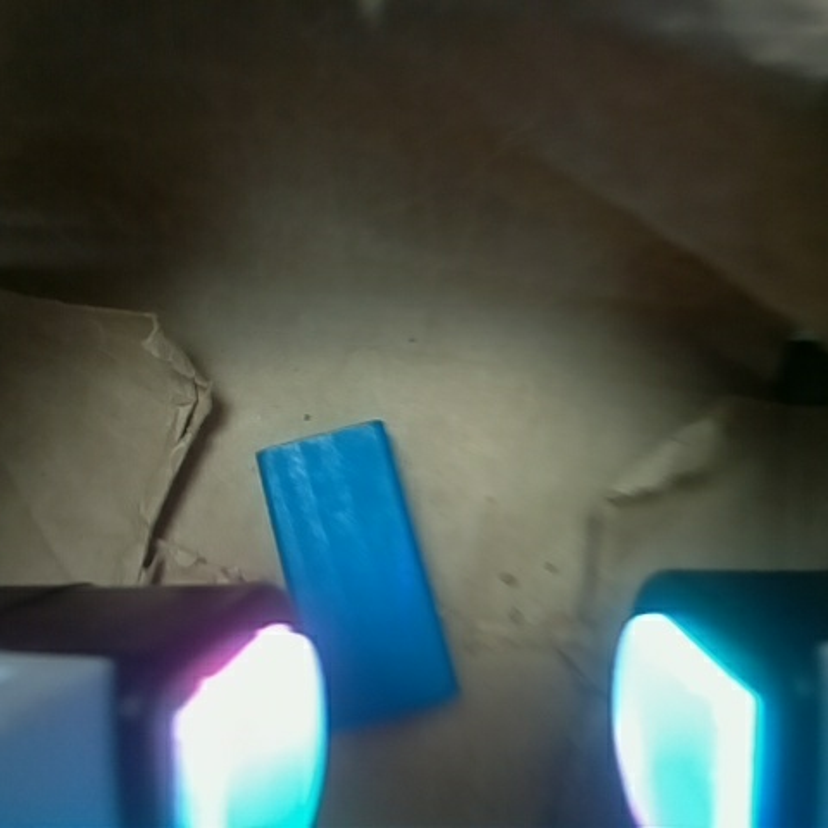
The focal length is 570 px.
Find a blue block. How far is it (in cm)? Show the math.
Position in the image: (356, 577)
Edge pixels: (317, 437), (396, 716)
Span in the image = sqrt((396 - 317)^2 + (716 - 437)^2) = 290 px
Physical span: about 6.1 cm
Distance from the camera = focal length * physical span / span in the image = 570 * 6.1 / 290 = 12.0 cm
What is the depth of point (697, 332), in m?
0.142
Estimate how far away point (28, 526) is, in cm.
12.8
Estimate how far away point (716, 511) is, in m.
0.135
